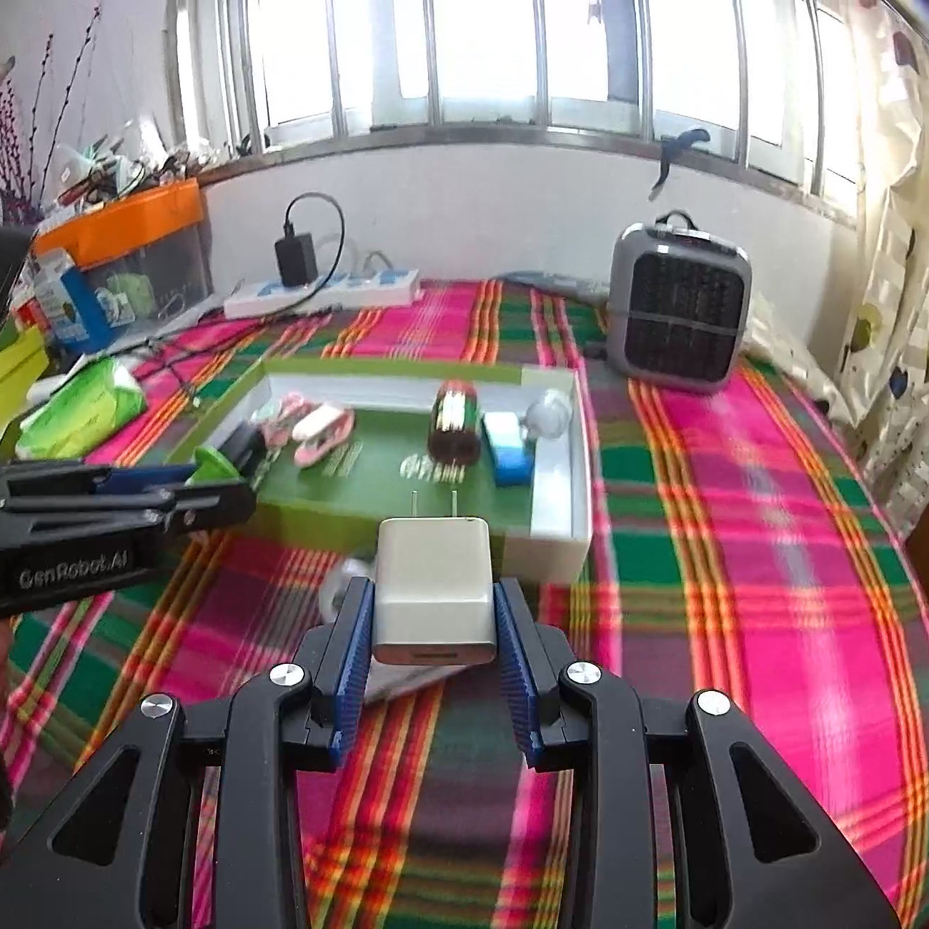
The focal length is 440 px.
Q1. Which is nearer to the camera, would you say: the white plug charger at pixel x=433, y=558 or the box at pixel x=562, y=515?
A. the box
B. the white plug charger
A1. B. the white plug charger

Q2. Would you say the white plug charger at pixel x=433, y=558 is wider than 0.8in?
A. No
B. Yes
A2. B. Yes

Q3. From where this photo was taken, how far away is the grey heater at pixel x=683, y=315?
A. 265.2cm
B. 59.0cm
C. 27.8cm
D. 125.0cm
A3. C. 27.8cm

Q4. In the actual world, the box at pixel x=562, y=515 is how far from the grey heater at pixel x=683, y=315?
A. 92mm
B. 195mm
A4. B. 195mm

